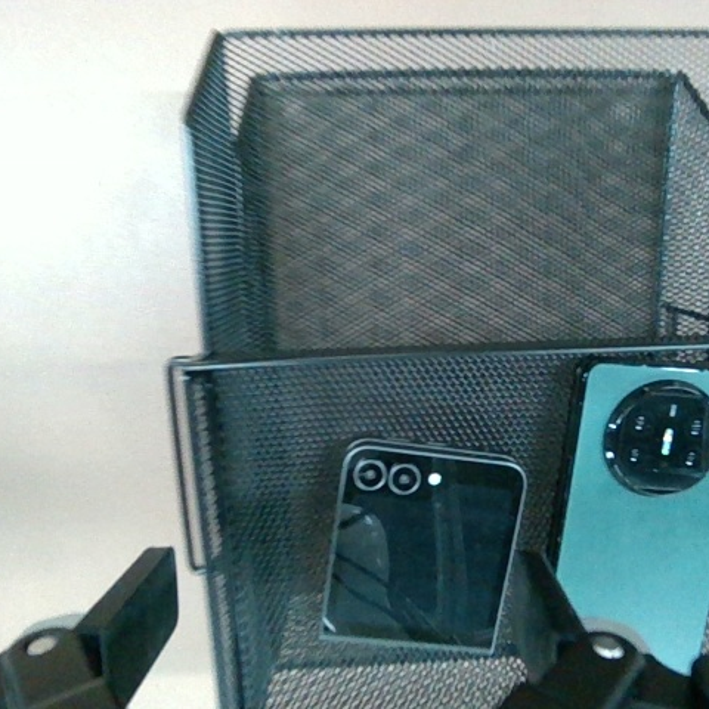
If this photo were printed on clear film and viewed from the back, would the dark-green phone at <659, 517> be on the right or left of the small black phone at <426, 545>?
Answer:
left
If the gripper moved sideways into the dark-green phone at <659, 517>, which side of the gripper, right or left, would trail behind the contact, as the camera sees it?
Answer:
left
